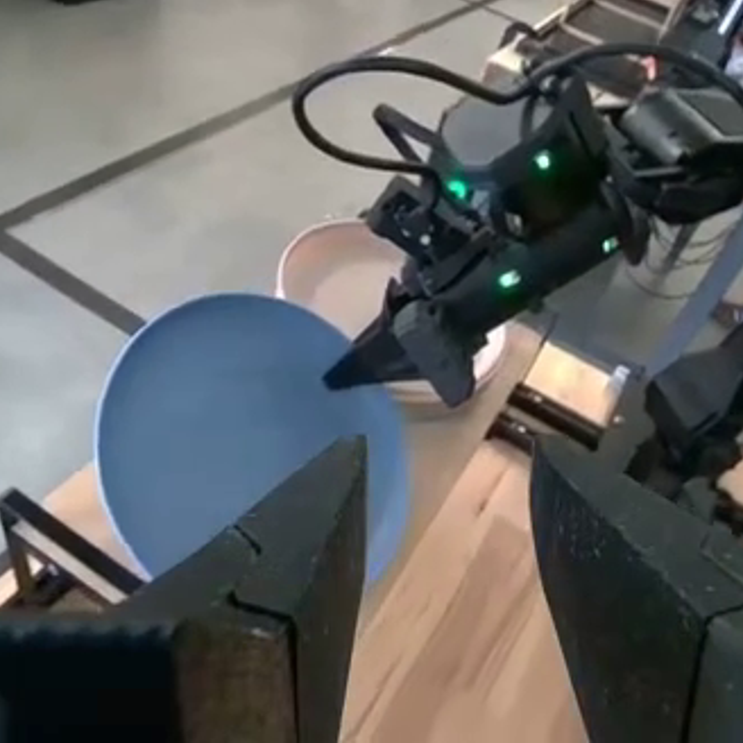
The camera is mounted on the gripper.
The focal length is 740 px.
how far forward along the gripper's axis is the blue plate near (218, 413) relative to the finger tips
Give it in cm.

32 cm or so.

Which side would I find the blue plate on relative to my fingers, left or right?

Left, as far as I can tell.

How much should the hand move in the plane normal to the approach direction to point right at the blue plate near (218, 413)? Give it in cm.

Move the gripper 12 cm left and 14 cm down.

